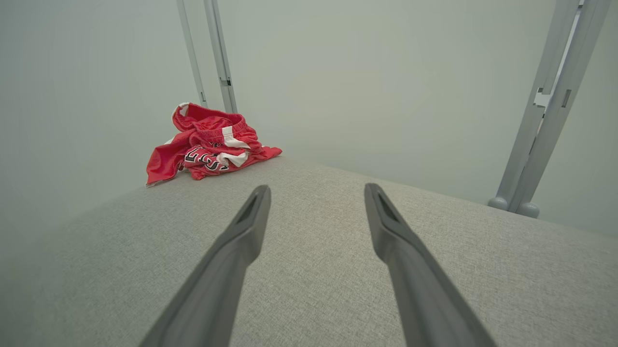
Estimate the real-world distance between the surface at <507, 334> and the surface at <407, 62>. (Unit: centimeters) 57.6 centimeters.
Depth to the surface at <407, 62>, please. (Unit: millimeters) 585 millimeters.
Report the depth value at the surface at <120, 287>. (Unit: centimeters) 25.1 centimeters.
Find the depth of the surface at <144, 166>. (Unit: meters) 0.789 meters.
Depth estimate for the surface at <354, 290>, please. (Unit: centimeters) 22.2 centimeters.
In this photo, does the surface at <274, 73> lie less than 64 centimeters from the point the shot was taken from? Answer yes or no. No.
